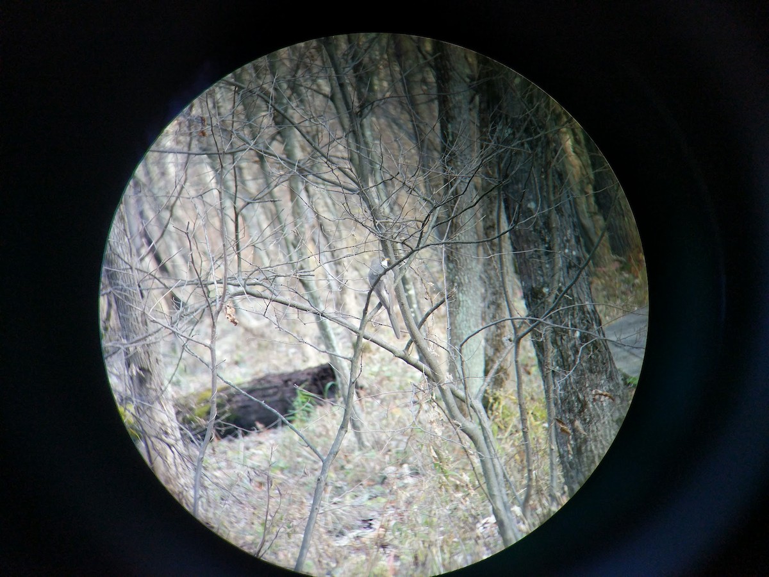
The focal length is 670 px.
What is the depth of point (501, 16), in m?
2.82
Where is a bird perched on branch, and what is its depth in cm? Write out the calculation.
Pixel: (383, 288)
Opposite edges: (375, 258), (396, 338)
Apparent size = √((396 − 375)² + (338 − 258)²) = 83 px
Actual size ≈ 34.2 cm
Distance = focal length × actual size ÷ apparent size = 670 × 34.2 ÷ 83 = 276.1 cm
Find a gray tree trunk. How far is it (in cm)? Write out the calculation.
Pixel: (555, 277)
Opposite edges: (515, 83), (592, 470)
Apparent size = √((592 − 515)² + (470 − 83)²) = 395 px
Actual size ≈ 174.0 cm
Distance = focal length × actual size ÷ apparent size = 670 × 174.0 ÷ 395 = 295.1 cm
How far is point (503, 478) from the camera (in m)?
2.91
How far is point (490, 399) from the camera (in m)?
2.87
